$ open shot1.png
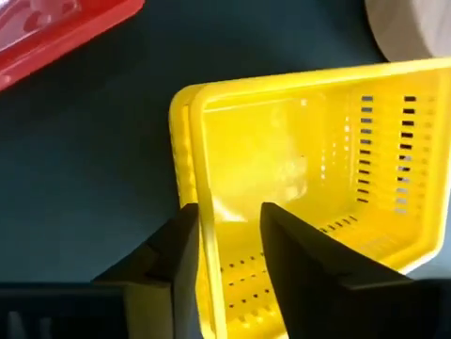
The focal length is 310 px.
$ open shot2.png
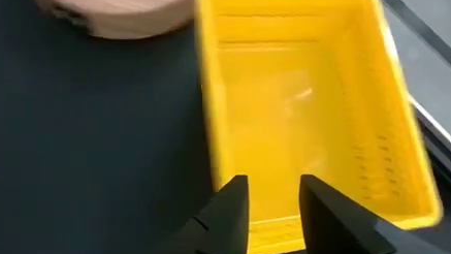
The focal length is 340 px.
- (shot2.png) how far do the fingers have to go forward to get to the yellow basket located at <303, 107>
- 0.155 m
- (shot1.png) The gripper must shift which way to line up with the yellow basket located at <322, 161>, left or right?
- right
